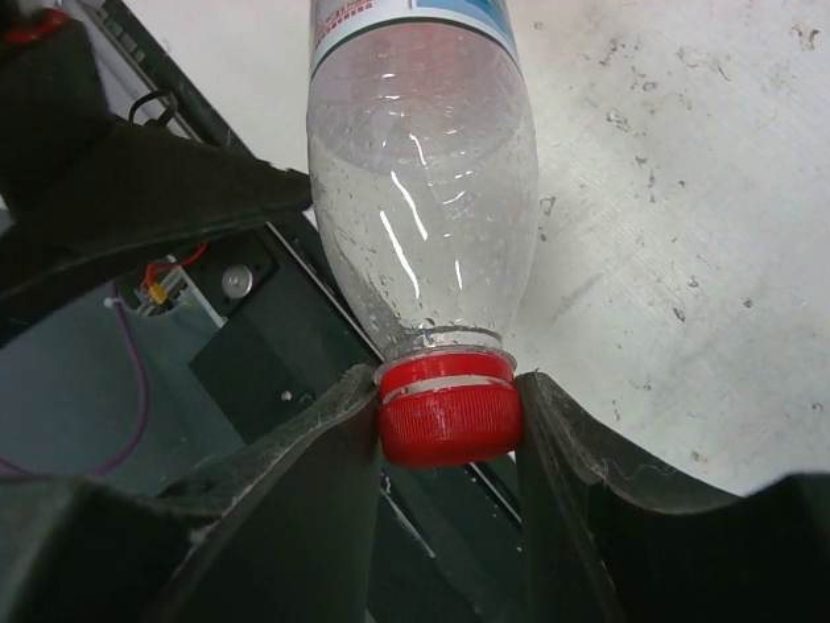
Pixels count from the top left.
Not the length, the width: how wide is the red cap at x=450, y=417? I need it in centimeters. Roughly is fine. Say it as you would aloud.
Three centimetres
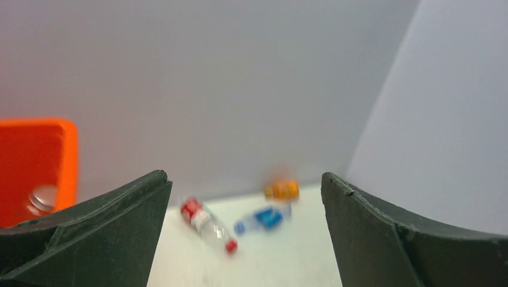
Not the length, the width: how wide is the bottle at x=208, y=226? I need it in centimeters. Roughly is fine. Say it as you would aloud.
Seven centimetres
